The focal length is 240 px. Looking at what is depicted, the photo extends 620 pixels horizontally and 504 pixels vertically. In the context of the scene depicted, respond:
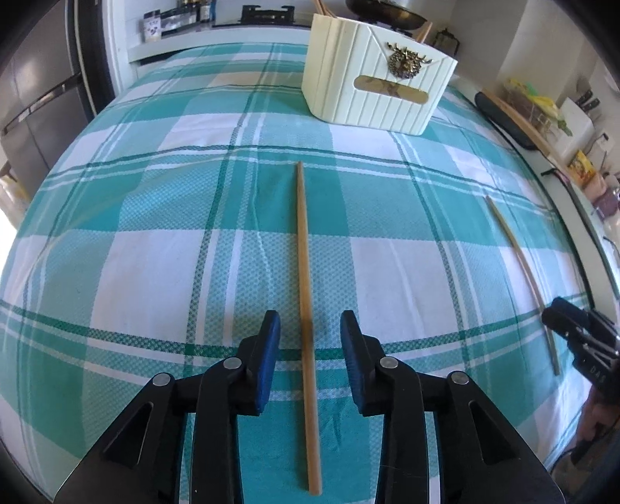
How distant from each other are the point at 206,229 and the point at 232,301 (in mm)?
55

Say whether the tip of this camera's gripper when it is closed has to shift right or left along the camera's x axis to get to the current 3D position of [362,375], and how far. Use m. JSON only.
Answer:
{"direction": "right", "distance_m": 0.019}

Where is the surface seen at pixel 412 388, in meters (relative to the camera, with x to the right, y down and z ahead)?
(0.033, 0.042, 0.063)

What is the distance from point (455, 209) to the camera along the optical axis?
0.203 m

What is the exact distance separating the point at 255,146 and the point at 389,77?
0.159 m

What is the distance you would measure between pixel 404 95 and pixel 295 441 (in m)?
0.321

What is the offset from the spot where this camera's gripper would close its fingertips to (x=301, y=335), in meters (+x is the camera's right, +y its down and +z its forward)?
(-0.003, 0.008, -0.004)

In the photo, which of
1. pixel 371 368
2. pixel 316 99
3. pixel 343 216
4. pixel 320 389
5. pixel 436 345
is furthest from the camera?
pixel 316 99

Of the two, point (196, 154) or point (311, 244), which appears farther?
point (196, 154)

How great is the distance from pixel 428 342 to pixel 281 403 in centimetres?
9.8

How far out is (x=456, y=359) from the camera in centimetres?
12.9

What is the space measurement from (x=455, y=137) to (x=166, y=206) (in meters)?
0.406

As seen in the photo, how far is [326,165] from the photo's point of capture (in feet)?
0.658

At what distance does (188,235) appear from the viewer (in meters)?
0.147

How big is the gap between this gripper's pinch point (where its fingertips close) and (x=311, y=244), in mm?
50

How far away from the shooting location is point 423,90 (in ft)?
0.660

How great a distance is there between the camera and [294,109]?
0.249 m

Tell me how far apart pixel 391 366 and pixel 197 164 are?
0.201 metres

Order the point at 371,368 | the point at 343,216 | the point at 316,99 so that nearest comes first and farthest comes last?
the point at 371,368, the point at 343,216, the point at 316,99

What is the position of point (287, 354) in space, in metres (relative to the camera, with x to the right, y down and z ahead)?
(-0.011, 0.053, 0.121)

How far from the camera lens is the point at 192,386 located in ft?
0.228

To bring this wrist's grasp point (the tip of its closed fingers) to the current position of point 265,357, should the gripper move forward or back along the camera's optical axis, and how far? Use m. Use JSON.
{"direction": "back", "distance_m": 0.047}

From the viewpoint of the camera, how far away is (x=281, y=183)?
0.593 feet

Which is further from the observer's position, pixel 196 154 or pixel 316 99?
pixel 316 99

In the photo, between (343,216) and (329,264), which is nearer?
(329,264)

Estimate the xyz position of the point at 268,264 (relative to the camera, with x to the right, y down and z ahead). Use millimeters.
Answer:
(-24, 5, 146)

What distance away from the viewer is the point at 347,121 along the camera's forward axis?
23.9 cm
